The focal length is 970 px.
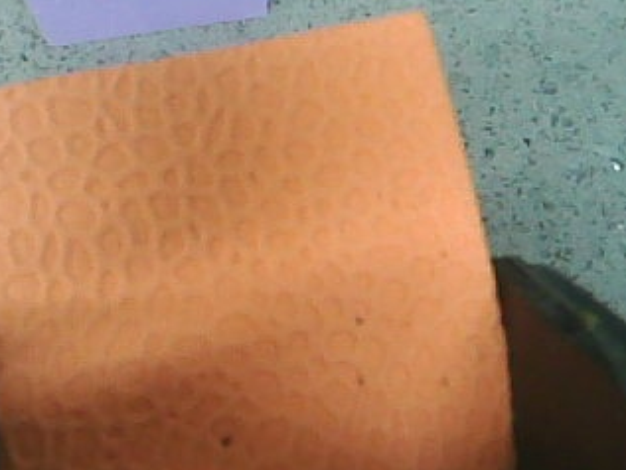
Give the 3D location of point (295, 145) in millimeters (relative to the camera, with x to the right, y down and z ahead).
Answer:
(-2, -10, 112)

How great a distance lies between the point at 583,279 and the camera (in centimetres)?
24.8

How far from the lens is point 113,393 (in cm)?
10.5

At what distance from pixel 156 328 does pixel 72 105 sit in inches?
1.05

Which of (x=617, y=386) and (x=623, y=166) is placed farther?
(x=623, y=166)

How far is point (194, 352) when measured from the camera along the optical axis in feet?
0.35

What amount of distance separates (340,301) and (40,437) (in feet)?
0.12

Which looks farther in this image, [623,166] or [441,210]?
[623,166]

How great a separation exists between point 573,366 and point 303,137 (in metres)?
0.04

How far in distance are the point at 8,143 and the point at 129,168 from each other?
0.01m

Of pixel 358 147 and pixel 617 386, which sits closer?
pixel 617 386

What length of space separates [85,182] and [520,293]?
0.161 ft

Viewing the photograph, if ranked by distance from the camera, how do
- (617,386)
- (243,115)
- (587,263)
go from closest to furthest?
(617,386) → (243,115) → (587,263)

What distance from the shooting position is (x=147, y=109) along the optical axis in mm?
109

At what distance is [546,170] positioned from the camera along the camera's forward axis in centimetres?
25.3

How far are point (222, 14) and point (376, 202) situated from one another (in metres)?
0.15

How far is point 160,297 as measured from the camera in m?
0.11

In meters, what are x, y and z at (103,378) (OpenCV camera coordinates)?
(-0.022, 0.015, 0.105)

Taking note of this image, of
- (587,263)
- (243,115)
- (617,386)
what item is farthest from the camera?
(587,263)

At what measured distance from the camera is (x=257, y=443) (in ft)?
0.35

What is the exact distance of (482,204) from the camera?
0.25 meters

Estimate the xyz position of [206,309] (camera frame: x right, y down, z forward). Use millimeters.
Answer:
(-12, 8, 108)

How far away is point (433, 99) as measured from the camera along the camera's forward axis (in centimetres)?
11.6
